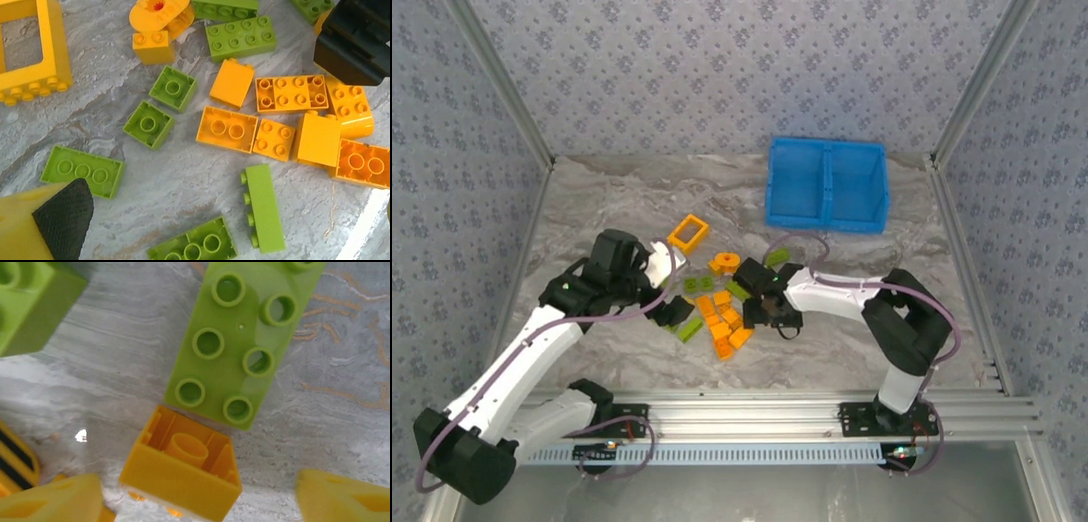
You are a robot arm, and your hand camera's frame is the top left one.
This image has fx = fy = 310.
[request] Gripper needs to go left or right to reach the slim green brick @ 264,208?
[reply] My answer: right.
[request] In the approach direction, what's the distance between the fingertips and the slim green brick @ 264,208 (centimeters)? Roughly is fine.
[reply] About 10 centimetres, forward only.
